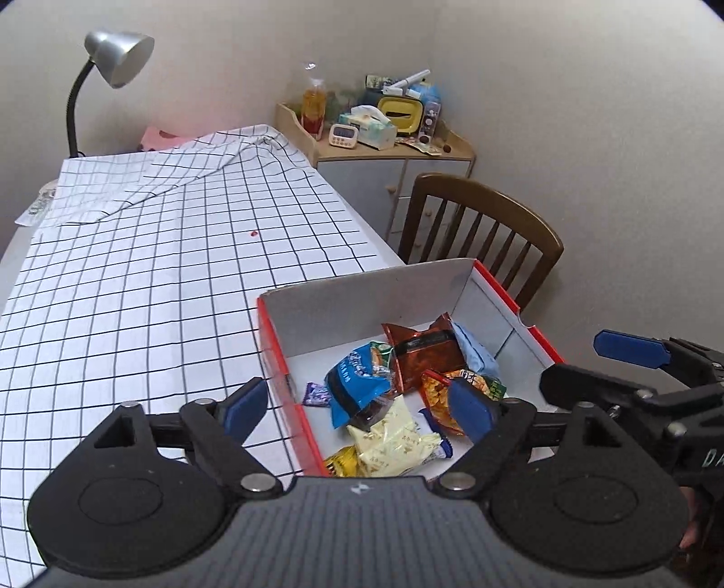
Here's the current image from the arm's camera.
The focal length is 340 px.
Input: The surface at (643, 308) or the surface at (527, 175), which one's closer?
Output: The surface at (643, 308).
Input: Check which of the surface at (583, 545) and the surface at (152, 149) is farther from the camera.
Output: The surface at (152, 149).
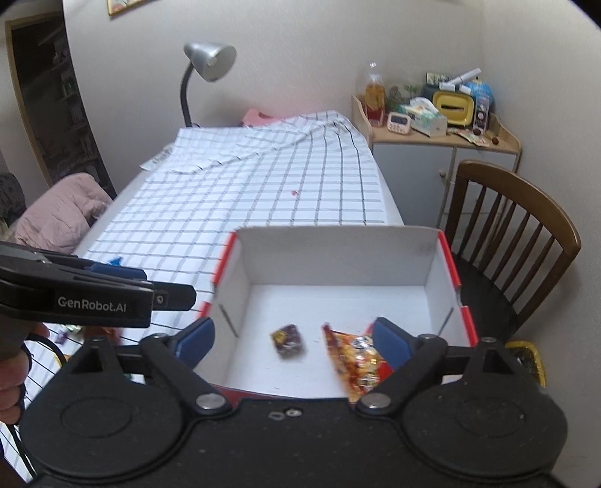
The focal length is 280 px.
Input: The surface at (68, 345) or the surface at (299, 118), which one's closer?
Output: The surface at (68, 345).
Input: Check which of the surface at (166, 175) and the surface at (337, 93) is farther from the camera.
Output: The surface at (337, 93).
